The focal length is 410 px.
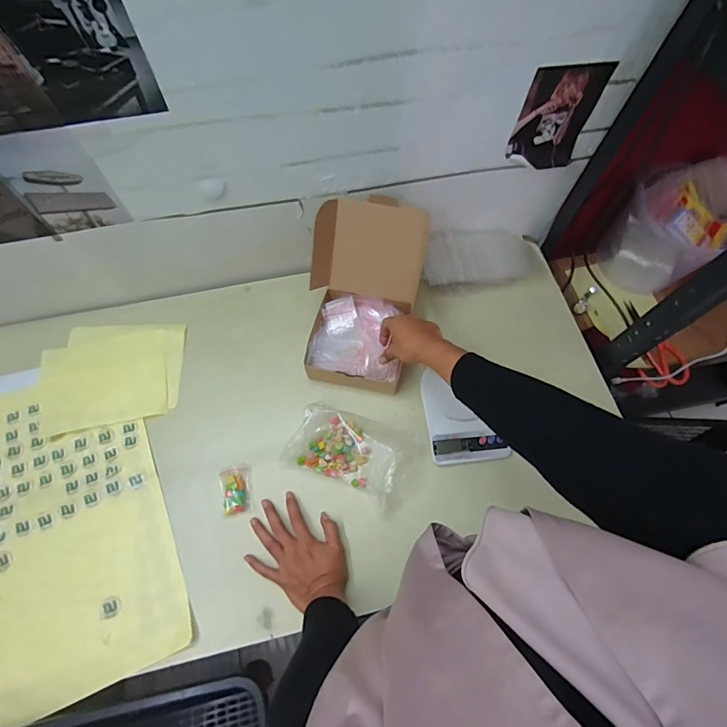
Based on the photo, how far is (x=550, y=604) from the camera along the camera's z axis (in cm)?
24.7

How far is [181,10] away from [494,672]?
0.62m

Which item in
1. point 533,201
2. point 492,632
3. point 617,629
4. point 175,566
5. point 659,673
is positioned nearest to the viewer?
point 659,673

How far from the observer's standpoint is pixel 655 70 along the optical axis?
1.746ft

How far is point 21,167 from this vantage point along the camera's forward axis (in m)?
0.51

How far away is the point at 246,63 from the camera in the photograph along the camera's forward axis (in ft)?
1.53

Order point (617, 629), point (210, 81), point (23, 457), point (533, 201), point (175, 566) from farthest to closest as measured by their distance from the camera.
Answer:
point (533, 201) > point (23, 457) > point (175, 566) > point (210, 81) > point (617, 629)

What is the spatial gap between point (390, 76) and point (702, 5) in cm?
35.5

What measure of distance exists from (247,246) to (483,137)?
43.3 centimetres

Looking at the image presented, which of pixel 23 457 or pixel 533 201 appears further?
pixel 533 201

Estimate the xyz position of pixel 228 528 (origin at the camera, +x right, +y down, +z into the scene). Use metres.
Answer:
(-0.207, 0.254, 0.634)

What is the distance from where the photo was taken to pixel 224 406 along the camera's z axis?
0.73 meters

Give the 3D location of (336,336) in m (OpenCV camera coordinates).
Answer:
(-0.048, -0.048, 0.727)

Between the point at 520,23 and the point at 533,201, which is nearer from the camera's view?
the point at 520,23

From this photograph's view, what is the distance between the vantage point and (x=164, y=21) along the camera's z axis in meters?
0.42

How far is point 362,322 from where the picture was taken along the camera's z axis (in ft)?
2.42

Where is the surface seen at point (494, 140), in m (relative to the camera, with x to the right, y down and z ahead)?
(0.198, -0.339, 0.624)

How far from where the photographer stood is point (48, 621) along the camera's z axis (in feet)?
1.92

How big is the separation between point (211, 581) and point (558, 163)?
85.4cm

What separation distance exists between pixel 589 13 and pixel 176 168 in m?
0.54

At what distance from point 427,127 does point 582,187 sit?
0.34 metres

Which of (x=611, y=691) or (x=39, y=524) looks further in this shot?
(x=39, y=524)

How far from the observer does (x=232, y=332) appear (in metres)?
0.78
